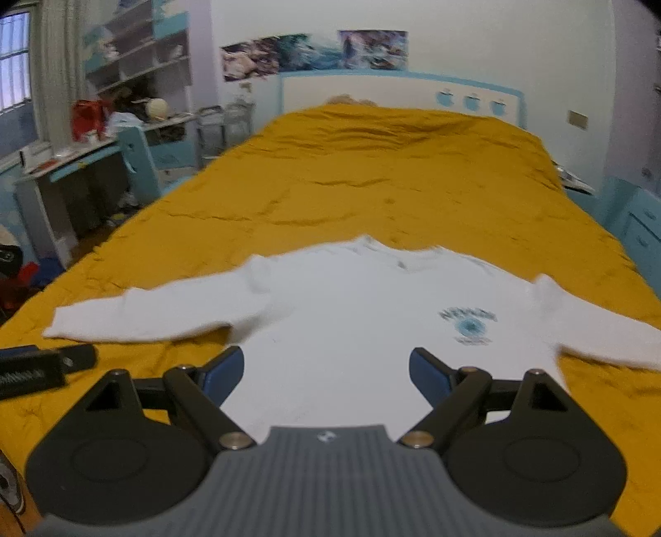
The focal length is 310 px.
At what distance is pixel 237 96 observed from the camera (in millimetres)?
1956

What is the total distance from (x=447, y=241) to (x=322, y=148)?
960 mm

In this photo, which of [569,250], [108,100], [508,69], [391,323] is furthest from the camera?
[108,100]

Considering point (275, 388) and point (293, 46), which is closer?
point (275, 388)

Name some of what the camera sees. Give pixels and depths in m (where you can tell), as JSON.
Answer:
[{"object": "blue-and-white headboard", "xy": [397, 95], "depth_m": 1.695}, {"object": "white long-sleeved sweatshirt", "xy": [355, 314], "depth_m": 0.521}, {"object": "desk", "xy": [70, 165]}, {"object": "yellow bedspread", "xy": [393, 186], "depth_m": 1.085}, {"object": "blue chair", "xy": [143, 165], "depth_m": 1.176}]

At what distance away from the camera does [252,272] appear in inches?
23.99

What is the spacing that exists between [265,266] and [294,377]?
27.8cm

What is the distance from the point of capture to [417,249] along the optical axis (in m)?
0.714

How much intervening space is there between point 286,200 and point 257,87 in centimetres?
151.0

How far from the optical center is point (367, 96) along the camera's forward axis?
1.749 metres

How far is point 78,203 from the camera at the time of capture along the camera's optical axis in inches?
73.59

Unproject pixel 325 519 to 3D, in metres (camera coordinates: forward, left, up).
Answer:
(0.041, 0.001, -0.040)

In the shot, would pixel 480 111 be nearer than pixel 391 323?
No

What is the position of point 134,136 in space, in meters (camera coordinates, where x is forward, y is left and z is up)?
(1.098, 0.879, 0.647)

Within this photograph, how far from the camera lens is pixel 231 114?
173.8 centimetres

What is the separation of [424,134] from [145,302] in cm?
153.2

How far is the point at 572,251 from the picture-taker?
0.675 m

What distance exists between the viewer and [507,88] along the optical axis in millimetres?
1456
